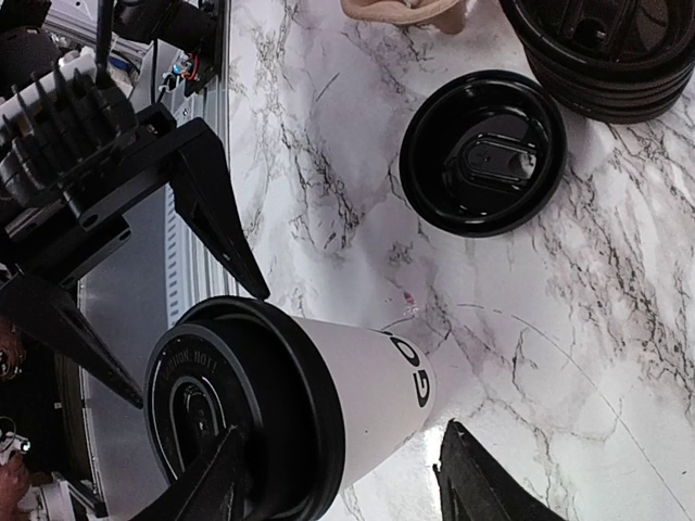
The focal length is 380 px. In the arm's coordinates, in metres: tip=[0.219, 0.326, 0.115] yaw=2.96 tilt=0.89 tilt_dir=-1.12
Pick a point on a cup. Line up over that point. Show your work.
Cup: pixel (324, 398)
Going straight down, the gripper lands at: (342, 447)
Gap right in the image: about -0.005 m
Gap up in the image: about 0.013 m
Image right, in the arm's axes = (cos(yaw), sin(yaw)) = (cos(2.96), sin(2.96)) = (-0.984, 0.181)
Image up, in the arm's axes = (-sin(yaw), cos(yaw)) = (-0.181, -0.984)
Move = gap right * image right + gap up * image up = -0.005 * (-0.984, 0.181) + 0.013 * (-0.181, -0.984) = (0.003, -0.014) m
Target = tip + move = (0.219, 0.326) + (0.003, -0.014) = (0.222, 0.312) m
Length of the move = sqrt(0.003^2 + (-0.014)^2) = 0.014 m
Lined up already (within 0.02 m)? 0.014 < 0.02, so yes
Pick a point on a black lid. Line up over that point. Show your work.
Black lid: pixel (483, 151)
Going straight down, the gripper lands at: (342, 447)
Gap right in the image: about 0.025 m
Gap up in the image: about 0.124 m
Image right, in the arm's axes = (cos(yaw), sin(yaw)) = (cos(2.96), sin(2.96)) = (-0.984, 0.181)
Image up, in the arm's axes = (-sin(yaw), cos(yaw)) = (-0.181, -0.984)
Move = gap right * image right + gap up * image up = 0.025 * (-0.984, 0.181) + 0.124 * (-0.181, -0.984) = (-0.047, -0.117) m
Target = tip + move = (0.219, 0.326) + (-0.047, -0.117) = (0.172, 0.209) m
Length of the move = sqrt((-0.047)^2 + (-0.117)^2) = 0.126 m
Lined up already (within 0.02 m)? 0.126 >= 0.02, so no
